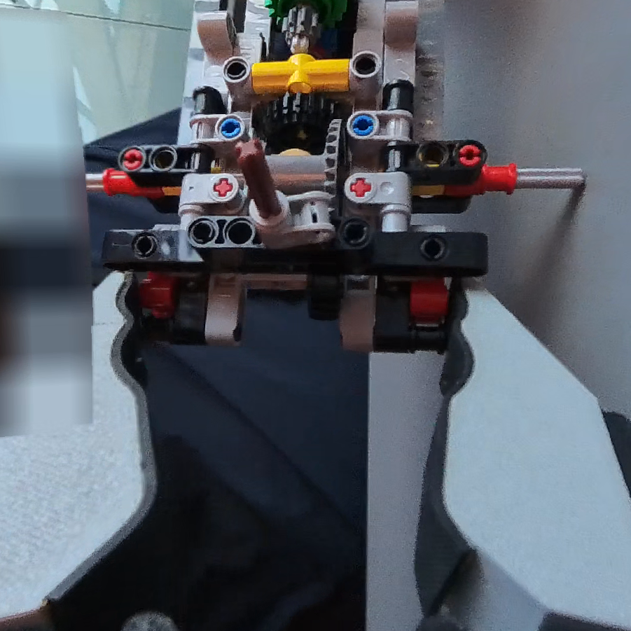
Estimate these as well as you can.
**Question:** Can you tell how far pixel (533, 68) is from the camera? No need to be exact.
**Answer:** Depth: 17cm.

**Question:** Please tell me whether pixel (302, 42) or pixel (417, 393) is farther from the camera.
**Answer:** The farther one is pixel (417, 393).

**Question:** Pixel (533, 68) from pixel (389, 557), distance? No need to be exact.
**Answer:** Just about 21cm.

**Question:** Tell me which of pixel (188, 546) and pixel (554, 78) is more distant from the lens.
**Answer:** Pixel (188, 546) is the farther one.

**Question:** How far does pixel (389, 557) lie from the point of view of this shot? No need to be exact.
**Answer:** About 26cm from the camera.

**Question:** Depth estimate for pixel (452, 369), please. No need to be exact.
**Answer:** 11cm.

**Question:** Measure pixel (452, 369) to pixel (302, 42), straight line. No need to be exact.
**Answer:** My estimate is 9cm.

